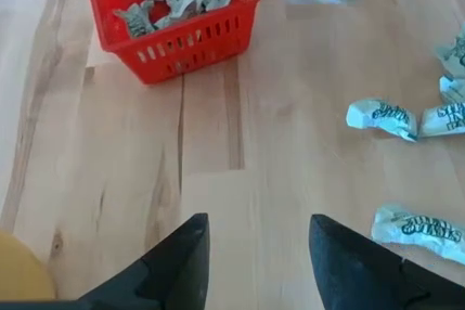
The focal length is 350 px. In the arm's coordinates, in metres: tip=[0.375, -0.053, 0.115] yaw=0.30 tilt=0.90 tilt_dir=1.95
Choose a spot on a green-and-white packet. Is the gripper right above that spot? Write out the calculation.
Green-and-white packet: pixel (402, 228)
Spot straight below the gripper: (267, 299)
Gap right in the picture ≈ 0.077 m
Gap up in the picture ≈ 0.033 m
Picture right, in the arm's axes = (cos(yaw), sin(yaw)) = (cos(0.30), sin(0.30)) = (0.955, 0.296)
Picture up, in the arm's axes = (-sin(yaw), cos(yaw)) = (-0.296, 0.955)
Move = gap right × picture right + gap up × picture up = 0.077 × (0.955, 0.296) + 0.033 × (-0.296, 0.955) = (0.064, 0.054) m
Goal = tip + move = (0.375, -0.053) + (0.064, 0.054) = (0.439, 0.001) m
Distance to move = √(0.064² + 0.054²) = 0.084 m
Lined up (within 0.02 m)? 0.084 ≥ 0.02, so no
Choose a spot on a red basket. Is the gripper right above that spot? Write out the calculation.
Red basket: pixel (195, 43)
Spot straight below the gripper: (267, 299)
Gap right in the picture ≈ -0.040 m
Gap up in the picture ≈ 0.163 m
Picture right, in the arm's axes = (cos(yaw), sin(yaw)) = (cos(0.30), sin(0.30)) = (0.955, 0.296)
Picture up, in the arm's axes = (-sin(yaw), cos(yaw)) = (-0.296, 0.955)
Move = gap right × picture right + gap up × picture up = -0.040 × (0.955, 0.296) + 0.163 × (-0.296, 0.955) = (-0.086, 0.144) m
Goal = tip + move = (0.375, -0.053) + (-0.086, 0.144) = (0.289, 0.091) m
Distance to move = √((-0.086)² + 0.144²) = 0.168 m
Lined up (within 0.02 m)? 0.168 ≥ 0.02, so no
